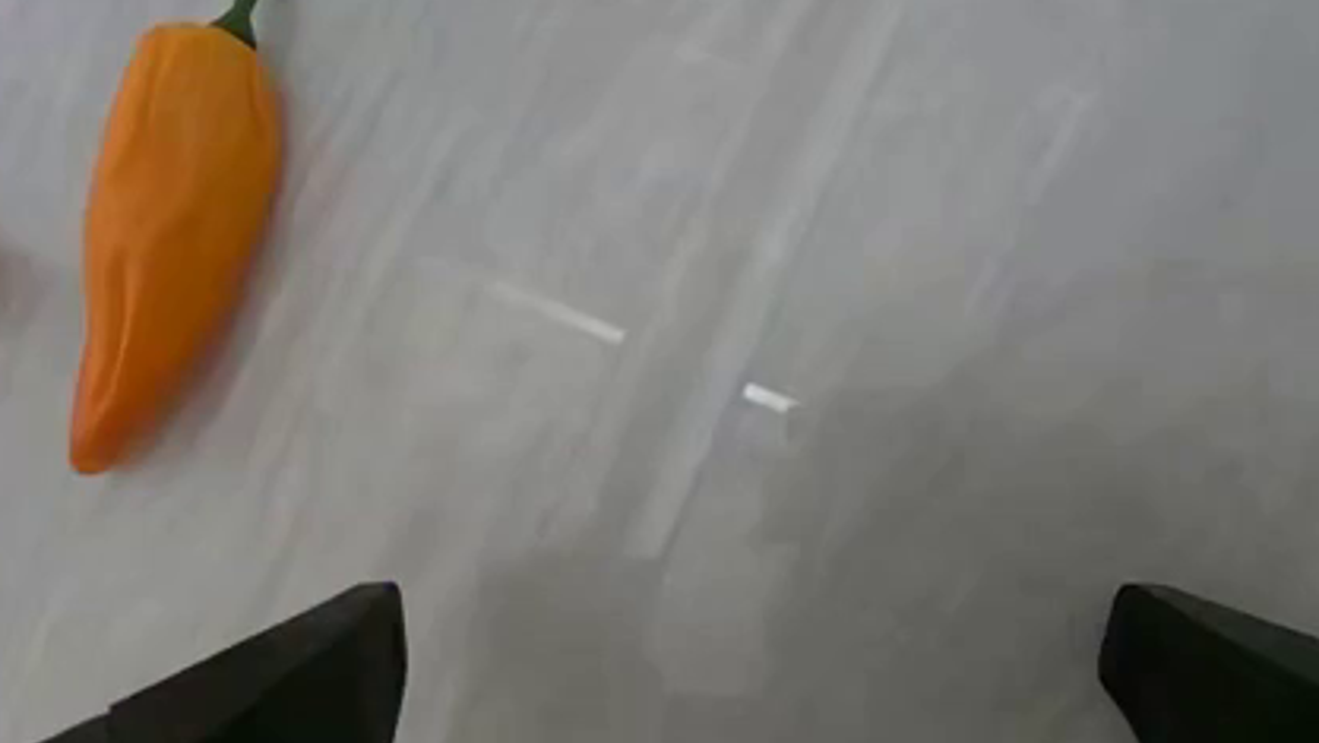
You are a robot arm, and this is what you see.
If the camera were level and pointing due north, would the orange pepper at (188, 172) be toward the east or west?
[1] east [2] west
[2] west
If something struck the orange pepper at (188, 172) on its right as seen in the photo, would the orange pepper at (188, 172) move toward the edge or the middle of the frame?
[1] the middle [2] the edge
[2] the edge
